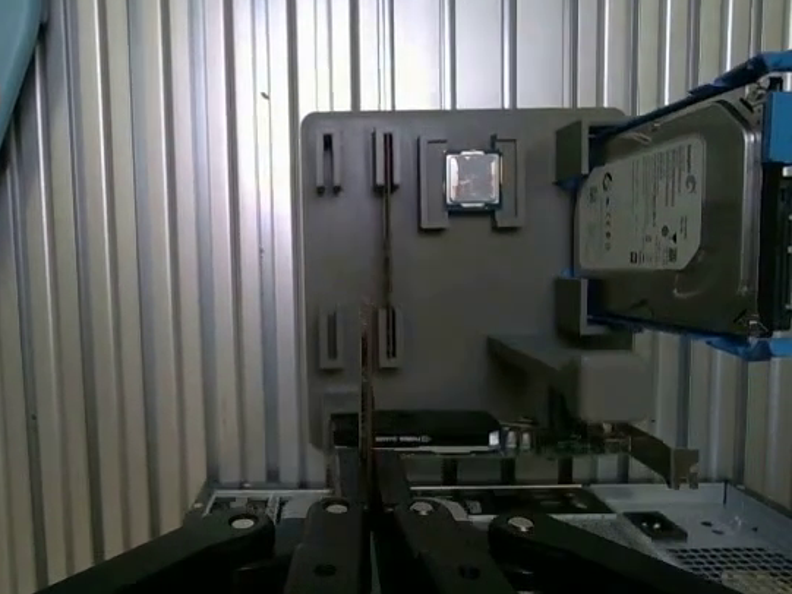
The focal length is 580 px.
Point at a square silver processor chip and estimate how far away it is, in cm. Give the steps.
Location: (475, 171)
Edge pixels: (473, 151), (473, 208)
Span in pixels = 208 - 151 = 57 px
True span ≈ 3.4 cm
Distance = focal length * true span / span in pixels = 580 * 3.4 / 57 = 34.6 cm
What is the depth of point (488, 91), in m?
0.365
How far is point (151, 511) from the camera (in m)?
0.386
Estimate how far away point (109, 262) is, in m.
0.372
